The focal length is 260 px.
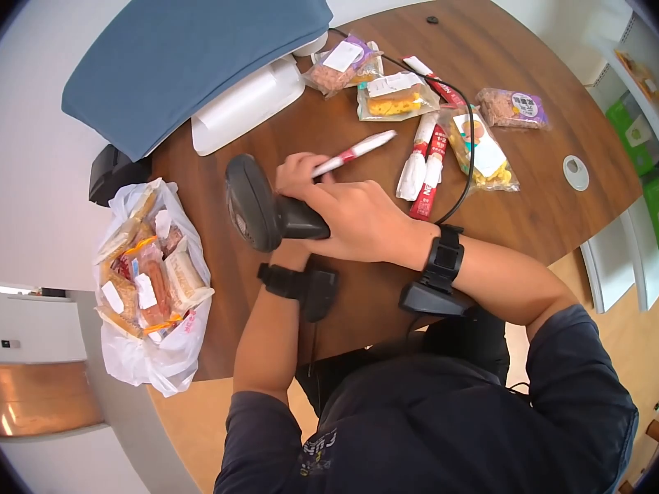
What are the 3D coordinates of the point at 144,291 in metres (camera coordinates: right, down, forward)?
(-0.310, 0.075, 0.339)

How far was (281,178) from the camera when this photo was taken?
0.338 metres

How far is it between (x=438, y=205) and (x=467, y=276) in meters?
0.115

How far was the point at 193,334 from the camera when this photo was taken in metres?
0.360

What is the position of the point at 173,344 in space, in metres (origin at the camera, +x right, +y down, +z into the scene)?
(-0.272, 0.170, 0.359)

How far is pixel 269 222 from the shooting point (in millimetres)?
218

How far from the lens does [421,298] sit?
0.248 metres

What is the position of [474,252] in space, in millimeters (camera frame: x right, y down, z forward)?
(150, 6, 232)

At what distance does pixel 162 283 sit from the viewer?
0.351 metres

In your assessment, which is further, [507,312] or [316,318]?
[316,318]

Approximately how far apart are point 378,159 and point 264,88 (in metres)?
0.259

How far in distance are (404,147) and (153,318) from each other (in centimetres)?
48.8

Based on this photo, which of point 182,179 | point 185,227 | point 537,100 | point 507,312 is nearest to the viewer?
point 507,312

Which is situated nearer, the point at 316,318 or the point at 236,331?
the point at 316,318

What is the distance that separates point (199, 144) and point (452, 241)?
48.6cm

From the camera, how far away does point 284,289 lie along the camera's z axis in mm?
305

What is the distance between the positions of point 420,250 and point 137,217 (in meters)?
0.505

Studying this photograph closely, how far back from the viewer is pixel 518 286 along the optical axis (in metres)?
0.212

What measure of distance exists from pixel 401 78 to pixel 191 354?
550mm

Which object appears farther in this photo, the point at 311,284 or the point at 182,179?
the point at 182,179

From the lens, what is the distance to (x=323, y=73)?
0.325 metres

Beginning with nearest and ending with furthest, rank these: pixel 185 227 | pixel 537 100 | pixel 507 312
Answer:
pixel 507 312 < pixel 537 100 < pixel 185 227

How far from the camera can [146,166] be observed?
469 mm
